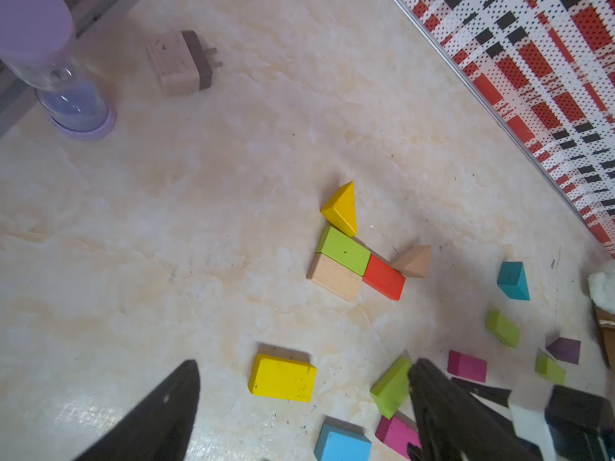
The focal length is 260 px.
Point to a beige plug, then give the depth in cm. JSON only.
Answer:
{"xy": [182, 64], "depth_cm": 22.3}

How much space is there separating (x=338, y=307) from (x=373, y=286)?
0.163ft

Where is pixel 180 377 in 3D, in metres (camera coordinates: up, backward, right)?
(-0.044, -0.084, -0.041)

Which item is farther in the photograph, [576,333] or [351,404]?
[576,333]

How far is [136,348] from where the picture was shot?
0.211 meters

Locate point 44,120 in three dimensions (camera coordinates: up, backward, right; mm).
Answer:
(81, -200, -206)

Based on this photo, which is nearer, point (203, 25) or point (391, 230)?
point (203, 25)

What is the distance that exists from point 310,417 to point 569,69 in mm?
621

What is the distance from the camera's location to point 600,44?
1.263 feet

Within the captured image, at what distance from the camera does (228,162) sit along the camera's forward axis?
259 millimetres

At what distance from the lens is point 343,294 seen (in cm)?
28.4

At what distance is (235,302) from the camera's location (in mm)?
248

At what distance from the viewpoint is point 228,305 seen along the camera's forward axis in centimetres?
24.5

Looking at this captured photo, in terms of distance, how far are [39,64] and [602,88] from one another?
0.700 m

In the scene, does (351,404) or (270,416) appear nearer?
(270,416)

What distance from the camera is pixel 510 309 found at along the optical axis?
43.4 centimetres

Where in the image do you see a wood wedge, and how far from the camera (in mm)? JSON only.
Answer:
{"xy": [413, 261], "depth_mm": 314}

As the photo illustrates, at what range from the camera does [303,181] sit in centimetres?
29.4

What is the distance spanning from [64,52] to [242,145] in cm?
14.7

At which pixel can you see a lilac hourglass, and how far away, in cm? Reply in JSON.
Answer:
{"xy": [52, 76], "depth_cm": 14.9}
